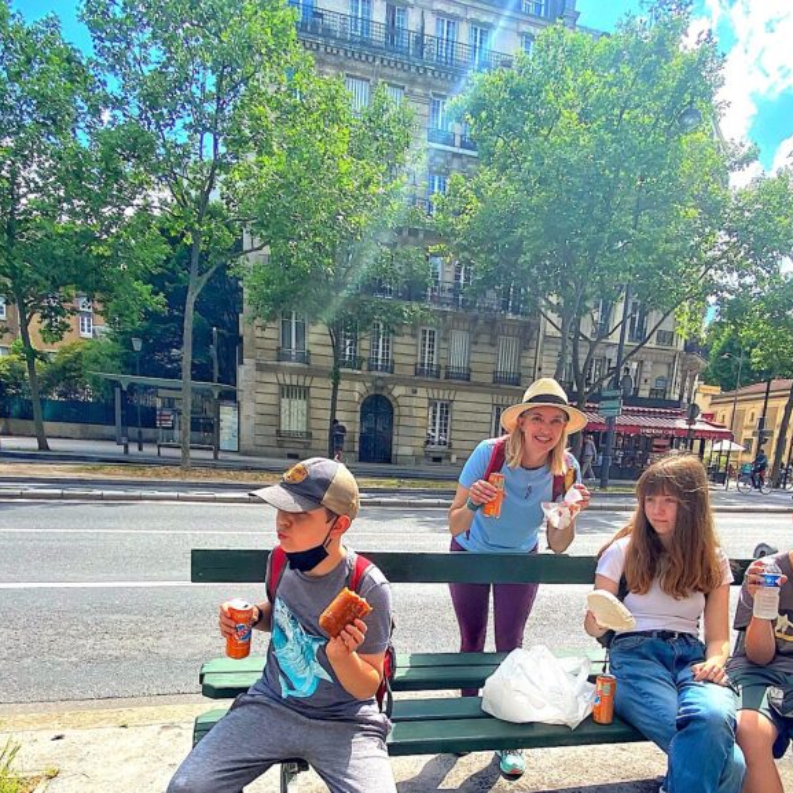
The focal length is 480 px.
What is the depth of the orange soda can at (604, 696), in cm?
211.3
